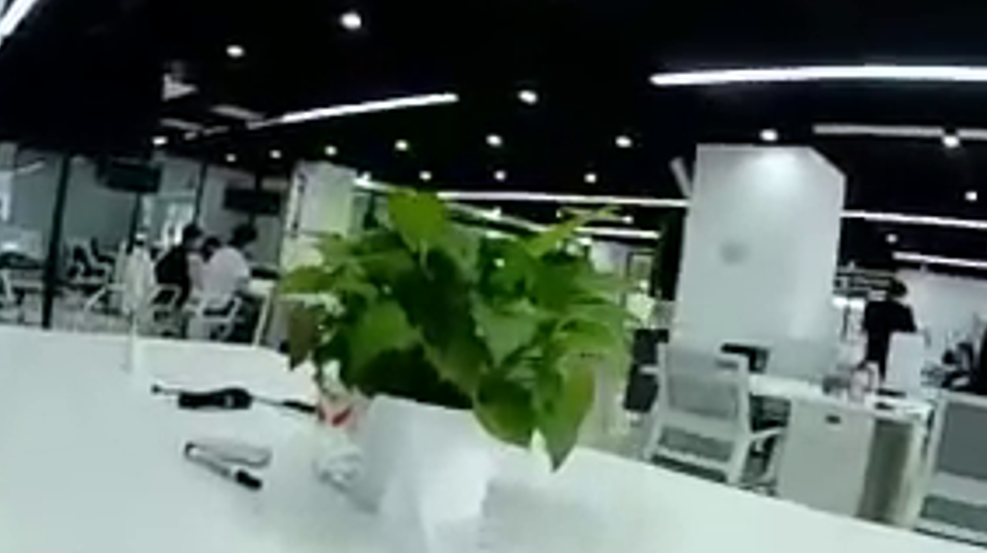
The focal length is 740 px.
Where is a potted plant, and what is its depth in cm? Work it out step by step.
Location: (460, 327)
Opposite edges: (391, 193), (526, 446)
Apparent span = sqrt((526 - 391)**2 + (446 - 193)**2) = 287 px
Actual span ~ 27.1 cm
Distance from the camera = focal length * actual span / apparent span = 740 * 27.1 / 287 = 69.9 cm
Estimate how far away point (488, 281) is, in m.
0.72
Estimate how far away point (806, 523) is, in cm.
90.8
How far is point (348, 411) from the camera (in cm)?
82.6
